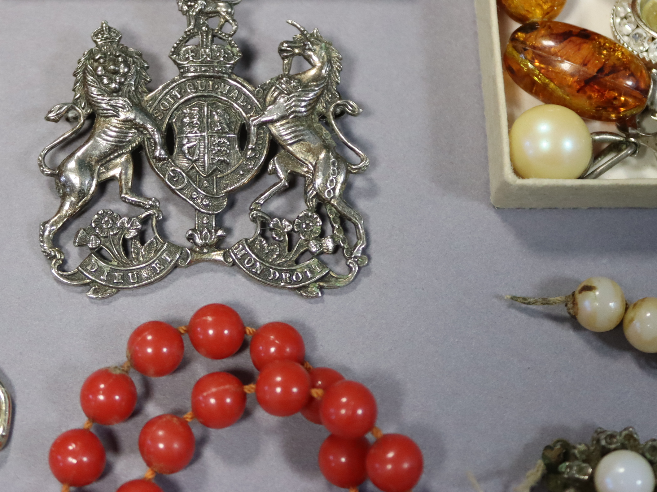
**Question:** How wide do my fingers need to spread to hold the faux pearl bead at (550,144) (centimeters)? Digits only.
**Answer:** 1.3

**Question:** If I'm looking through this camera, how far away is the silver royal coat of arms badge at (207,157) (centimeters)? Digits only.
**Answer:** 23.8

